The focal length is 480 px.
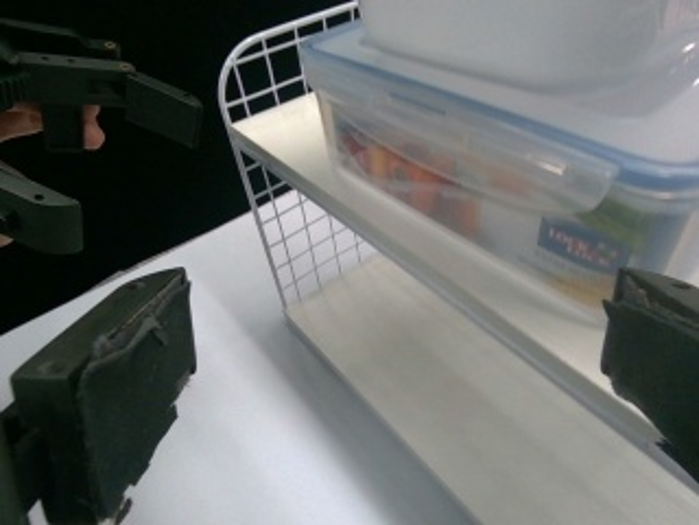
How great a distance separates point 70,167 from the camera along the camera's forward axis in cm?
108.5

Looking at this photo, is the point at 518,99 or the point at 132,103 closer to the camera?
the point at 518,99

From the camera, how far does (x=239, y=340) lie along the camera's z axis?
0.453m

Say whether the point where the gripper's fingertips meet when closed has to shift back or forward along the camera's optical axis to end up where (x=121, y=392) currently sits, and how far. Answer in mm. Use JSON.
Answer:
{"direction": "back", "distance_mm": 46}

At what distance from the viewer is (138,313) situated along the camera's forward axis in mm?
73

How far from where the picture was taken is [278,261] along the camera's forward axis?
0.530 metres

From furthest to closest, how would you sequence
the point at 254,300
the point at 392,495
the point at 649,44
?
the point at 254,300 > the point at 392,495 > the point at 649,44

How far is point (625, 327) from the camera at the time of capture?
3.36 inches

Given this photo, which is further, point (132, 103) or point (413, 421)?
point (413, 421)

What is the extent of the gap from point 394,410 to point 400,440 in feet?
0.076

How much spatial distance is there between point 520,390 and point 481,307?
20.5 centimetres

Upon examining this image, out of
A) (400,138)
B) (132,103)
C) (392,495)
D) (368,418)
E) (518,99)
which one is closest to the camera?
(518,99)

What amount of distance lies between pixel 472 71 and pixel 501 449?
26.2 centimetres

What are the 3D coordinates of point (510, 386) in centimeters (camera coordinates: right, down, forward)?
(12.3, 9.5, 36.1)

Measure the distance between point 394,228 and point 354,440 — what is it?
207 mm

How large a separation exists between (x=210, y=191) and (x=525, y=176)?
126.4 cm

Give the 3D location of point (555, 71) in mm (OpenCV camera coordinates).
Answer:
(61, -57, 139)

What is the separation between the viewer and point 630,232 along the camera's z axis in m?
0.138

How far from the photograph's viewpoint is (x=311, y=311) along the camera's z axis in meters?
0.448

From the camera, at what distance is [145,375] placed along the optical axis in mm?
73

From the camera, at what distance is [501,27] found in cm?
14.5

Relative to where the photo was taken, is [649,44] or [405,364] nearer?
[649,44]

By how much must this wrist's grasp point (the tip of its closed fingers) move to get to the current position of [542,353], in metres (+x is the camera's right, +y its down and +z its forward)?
(0.058, 0.026, 0.054)

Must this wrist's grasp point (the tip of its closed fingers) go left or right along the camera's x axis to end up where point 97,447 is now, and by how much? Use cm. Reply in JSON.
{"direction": "left", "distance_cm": 4.3}

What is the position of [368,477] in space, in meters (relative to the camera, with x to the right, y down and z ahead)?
(0.014, 0.155, 0.340)

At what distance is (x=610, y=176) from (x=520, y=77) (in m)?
0.044

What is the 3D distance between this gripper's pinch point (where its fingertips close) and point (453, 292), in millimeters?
91
